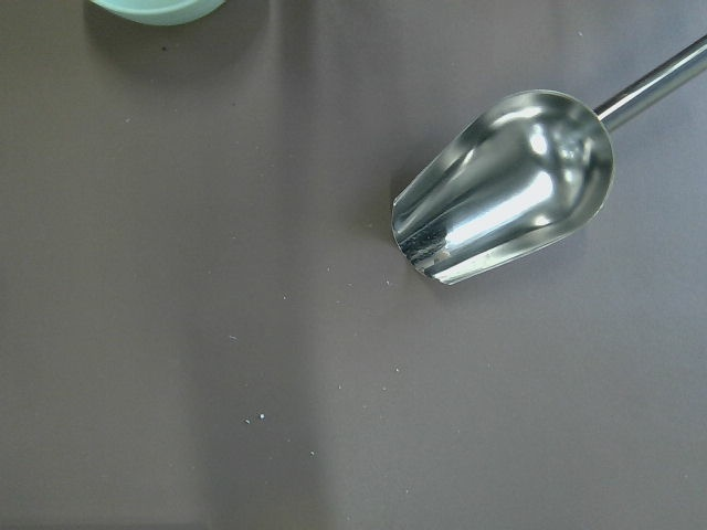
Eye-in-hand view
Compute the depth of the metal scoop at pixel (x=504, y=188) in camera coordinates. 34 centimeters
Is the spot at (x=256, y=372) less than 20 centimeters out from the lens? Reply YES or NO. NO
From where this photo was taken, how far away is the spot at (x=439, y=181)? 34 centimeters
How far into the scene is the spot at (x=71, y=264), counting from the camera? 37 centimeters
